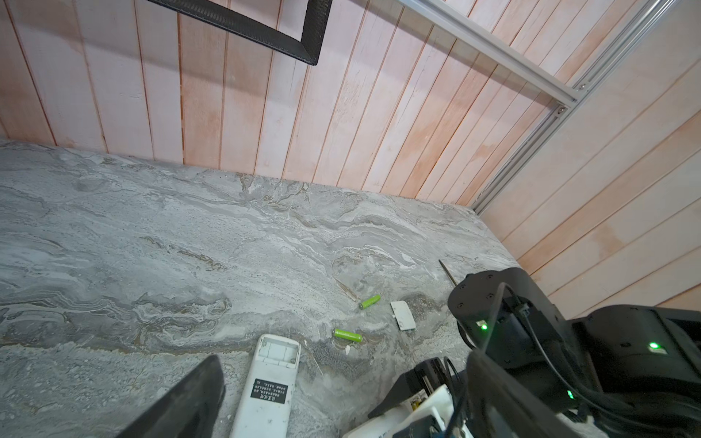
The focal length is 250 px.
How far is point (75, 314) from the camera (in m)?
0.266
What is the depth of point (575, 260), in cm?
66.0
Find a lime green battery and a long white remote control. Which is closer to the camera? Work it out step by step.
Lime green battery: at (339, 333), depth ≈ 35.5 cm
Long white remote control: at (261, 418), depth ≈ 25.2 cm
Comparison: 25.2 < 35.5
Closer to the camera: long white remote control
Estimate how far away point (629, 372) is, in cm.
17.3
